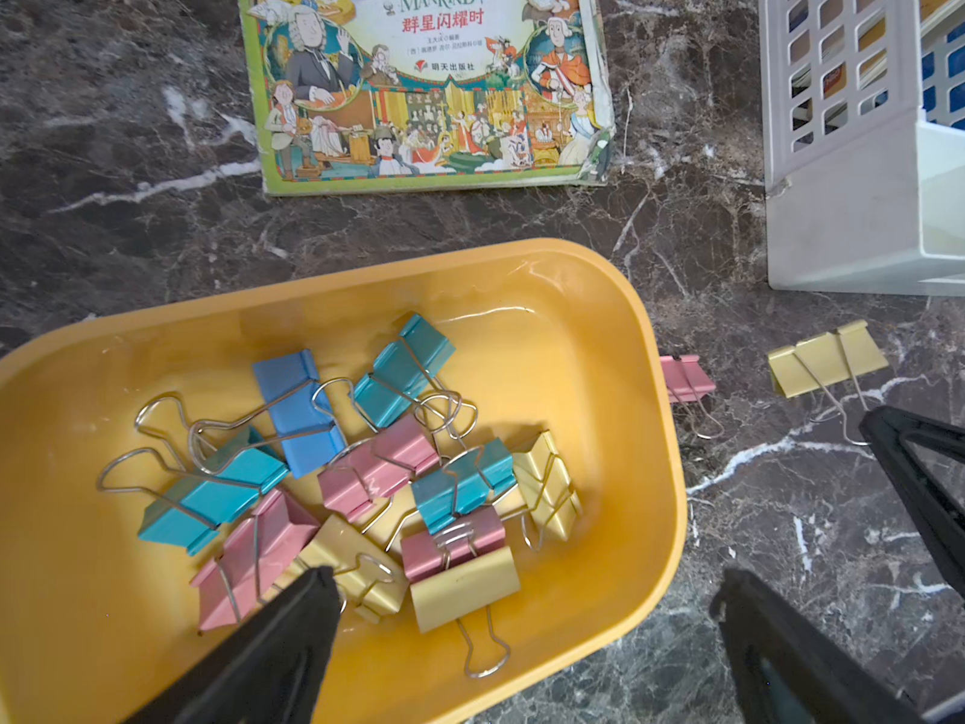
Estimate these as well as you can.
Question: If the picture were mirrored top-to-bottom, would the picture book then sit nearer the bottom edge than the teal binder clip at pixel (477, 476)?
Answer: yes

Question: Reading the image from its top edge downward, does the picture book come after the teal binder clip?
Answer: no

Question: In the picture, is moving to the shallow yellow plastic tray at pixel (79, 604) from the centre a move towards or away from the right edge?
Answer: away from

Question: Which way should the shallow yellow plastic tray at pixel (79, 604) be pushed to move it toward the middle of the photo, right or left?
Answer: right

